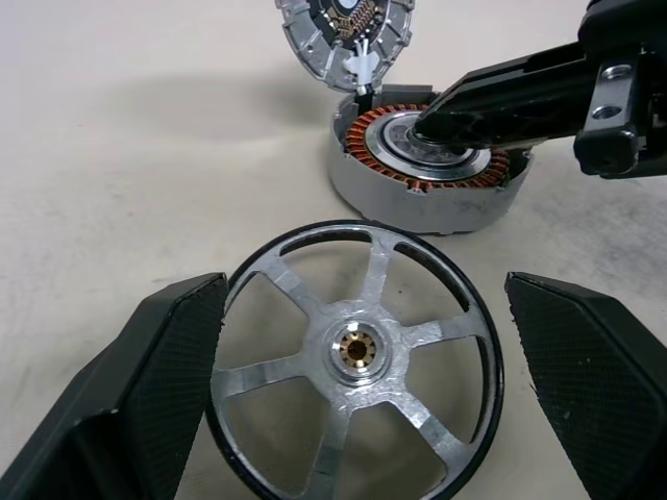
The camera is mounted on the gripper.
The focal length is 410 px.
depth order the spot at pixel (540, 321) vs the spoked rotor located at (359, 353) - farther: spoked rotor located at (359, 353)
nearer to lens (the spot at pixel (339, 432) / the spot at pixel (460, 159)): spot at pixel (339, 432)
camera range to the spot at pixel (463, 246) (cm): 18.0
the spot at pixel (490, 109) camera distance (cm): 15.4
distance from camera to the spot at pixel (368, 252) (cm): 17.4
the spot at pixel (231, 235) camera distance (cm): 17.6
